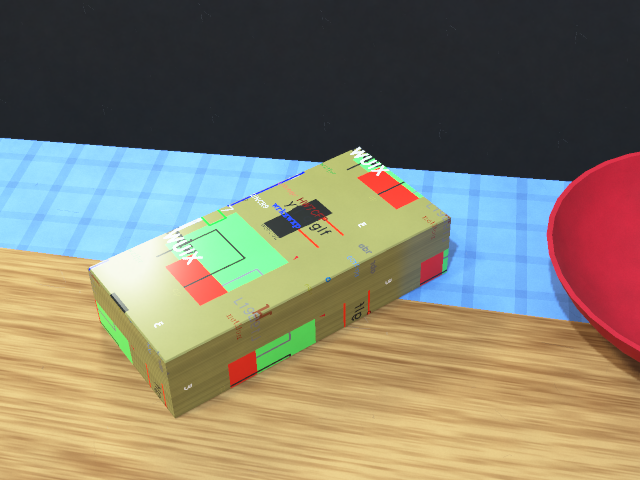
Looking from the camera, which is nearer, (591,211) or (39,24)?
(591,211)

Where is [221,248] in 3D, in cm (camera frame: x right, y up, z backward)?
(-5.3, -0.5, -55.3)

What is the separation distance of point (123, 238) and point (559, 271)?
0.27m

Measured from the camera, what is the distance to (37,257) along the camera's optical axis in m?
0.62

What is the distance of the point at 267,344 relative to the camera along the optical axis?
53.2cm

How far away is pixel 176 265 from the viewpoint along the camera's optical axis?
54.4cm

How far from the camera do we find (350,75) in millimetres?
842

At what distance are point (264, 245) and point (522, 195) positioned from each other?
0.622 ft

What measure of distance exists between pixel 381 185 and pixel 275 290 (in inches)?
4.12

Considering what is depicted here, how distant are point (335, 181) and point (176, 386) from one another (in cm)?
16.1

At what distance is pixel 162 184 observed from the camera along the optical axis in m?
0.67

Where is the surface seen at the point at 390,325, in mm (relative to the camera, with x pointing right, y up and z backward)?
(39, -48, -567)

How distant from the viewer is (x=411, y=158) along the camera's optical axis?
0.89 m

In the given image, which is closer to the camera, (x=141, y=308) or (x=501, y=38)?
(x=141, y=308)

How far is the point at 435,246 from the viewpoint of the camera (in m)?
0.58

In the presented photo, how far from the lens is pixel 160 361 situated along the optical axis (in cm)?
49.8

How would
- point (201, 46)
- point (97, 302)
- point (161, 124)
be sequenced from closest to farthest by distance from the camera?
point (97, 302)
point (201, 46)
point (161, 124)
